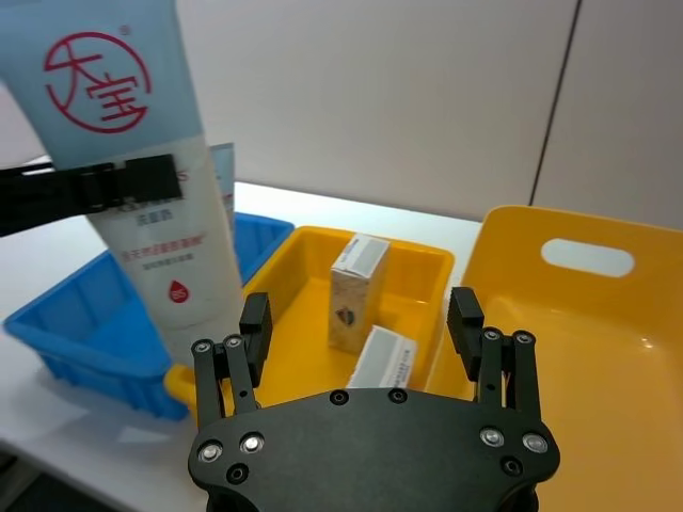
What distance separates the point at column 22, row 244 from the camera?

Approximately 57.1 centimeters

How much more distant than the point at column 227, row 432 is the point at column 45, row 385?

Approximately 27.0 centimeters

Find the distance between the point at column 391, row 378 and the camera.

Approximately 26.2 centimeters

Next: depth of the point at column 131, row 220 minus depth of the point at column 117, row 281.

Approximately -24.5 centimeters

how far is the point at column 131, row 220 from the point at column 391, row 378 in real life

Approximately 17.3 centimeters

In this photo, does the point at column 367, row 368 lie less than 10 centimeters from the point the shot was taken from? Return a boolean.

False

